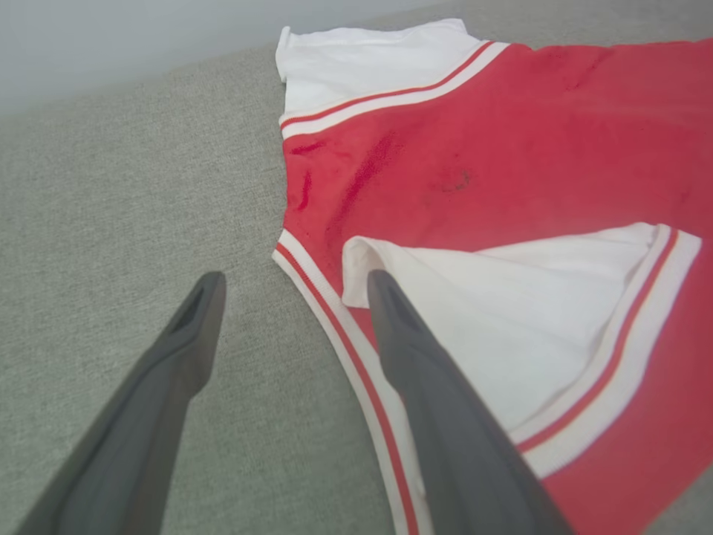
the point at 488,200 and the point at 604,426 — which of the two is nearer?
the point at 604,426

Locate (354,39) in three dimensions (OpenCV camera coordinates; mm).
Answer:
(-1, -171, 264)

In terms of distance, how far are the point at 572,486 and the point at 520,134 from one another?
180 mm

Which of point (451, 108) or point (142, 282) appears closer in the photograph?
point (142, 282)

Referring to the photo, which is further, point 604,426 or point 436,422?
point 604,426

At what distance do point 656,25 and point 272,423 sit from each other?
40.7 cm

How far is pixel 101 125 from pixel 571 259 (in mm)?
292

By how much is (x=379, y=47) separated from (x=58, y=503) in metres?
0.294

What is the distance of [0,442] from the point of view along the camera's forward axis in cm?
13.4

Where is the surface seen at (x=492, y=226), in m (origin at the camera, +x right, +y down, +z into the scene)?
(0.069, -0.022, 0.195)

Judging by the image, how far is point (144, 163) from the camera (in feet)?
0.675

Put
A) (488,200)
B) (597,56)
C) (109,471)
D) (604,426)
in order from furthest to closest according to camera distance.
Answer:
(597,56)
(488,200)
(604,426)
(109,471)

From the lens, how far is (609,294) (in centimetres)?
17.2

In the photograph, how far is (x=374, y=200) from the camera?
0.644 ft

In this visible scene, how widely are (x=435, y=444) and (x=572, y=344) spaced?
4.64 inches

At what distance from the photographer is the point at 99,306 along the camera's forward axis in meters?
0.162

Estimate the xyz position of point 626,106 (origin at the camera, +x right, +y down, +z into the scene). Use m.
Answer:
(0.168, -0.101, 0.236)

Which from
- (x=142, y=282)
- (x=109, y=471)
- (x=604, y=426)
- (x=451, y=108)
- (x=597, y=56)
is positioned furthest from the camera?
(x=597, y=56)

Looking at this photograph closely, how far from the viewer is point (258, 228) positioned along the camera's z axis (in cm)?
18.6

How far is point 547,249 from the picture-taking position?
0.182m

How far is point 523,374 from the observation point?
0.150 meters

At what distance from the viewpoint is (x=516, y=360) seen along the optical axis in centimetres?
15.1

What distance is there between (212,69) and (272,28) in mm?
201
